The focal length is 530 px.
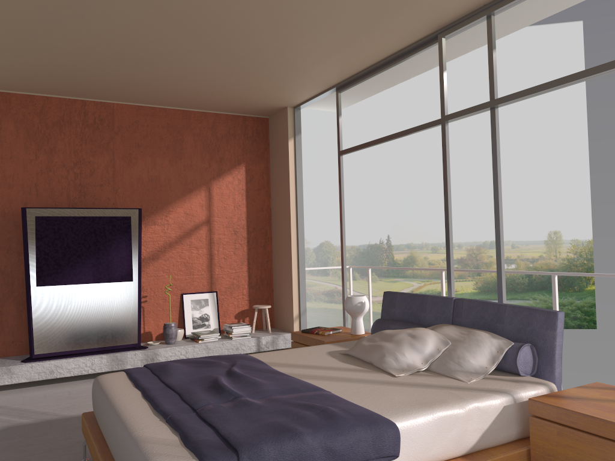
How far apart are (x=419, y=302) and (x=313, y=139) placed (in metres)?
20.5

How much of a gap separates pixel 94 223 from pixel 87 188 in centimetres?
58

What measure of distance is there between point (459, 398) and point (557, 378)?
76cm

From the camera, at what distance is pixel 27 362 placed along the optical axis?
536 cm

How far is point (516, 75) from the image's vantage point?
22434 mm

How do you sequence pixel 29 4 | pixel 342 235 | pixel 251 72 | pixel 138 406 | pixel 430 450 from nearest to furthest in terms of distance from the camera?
pixel 430 450 → pixel 138 406 → pixel 29 4 → pixel 251 72 → pixel 342 235

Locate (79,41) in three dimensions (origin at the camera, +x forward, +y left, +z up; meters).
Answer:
(4.52, 1.93, 1.61)

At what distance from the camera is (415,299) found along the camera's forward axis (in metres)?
4.18

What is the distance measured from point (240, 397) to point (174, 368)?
35.3 inches

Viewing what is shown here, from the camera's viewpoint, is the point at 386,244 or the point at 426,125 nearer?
the point at 426,125

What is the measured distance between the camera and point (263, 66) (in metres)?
5.28

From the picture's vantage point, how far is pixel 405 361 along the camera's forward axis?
3297mm

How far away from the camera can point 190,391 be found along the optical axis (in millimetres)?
2855

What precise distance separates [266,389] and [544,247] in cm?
2168

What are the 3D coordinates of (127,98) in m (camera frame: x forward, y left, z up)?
(6.23, 2.11, 1.55)

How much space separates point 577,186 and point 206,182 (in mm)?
19500

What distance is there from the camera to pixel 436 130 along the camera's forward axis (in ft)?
75.5

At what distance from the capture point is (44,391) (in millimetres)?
5275

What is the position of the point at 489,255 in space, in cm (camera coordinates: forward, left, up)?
(2246, -769, -105)

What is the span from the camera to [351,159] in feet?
77.7

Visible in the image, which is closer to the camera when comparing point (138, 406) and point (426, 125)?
point (138, 406)

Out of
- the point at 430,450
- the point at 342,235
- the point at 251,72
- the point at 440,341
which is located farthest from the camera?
the point at 342,235

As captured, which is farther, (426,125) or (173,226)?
(173,226)
